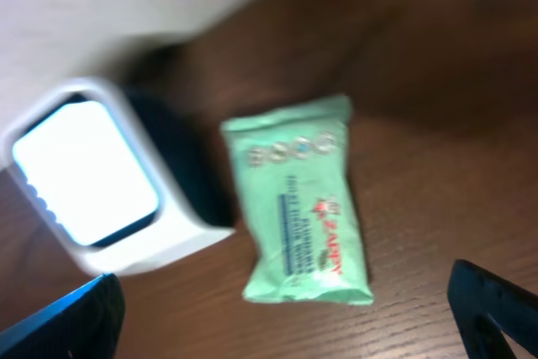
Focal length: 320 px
The approach-axis offset between the TCP and the white scanner is 0.102m.
To reach the white scanner, the hand has to go left.
Looking down the gripper's axis, the fingertips are behind the green packet by 0.119m.
The side of the gripper that the green packet is on is the right.
